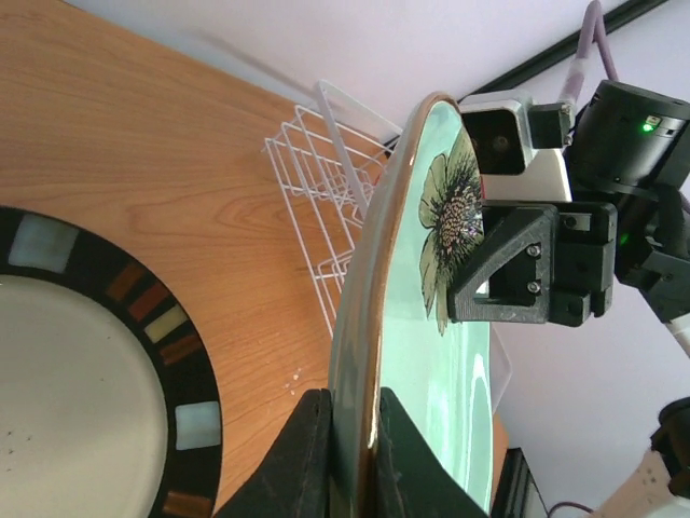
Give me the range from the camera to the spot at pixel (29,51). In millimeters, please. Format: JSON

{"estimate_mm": 302}

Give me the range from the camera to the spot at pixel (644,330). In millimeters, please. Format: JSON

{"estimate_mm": 793}

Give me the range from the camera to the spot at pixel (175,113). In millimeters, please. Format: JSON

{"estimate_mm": 409}

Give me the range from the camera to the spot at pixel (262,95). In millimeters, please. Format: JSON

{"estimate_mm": 576}

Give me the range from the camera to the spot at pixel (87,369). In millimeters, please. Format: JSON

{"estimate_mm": 229}

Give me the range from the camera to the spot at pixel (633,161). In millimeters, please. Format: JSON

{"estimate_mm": 271}

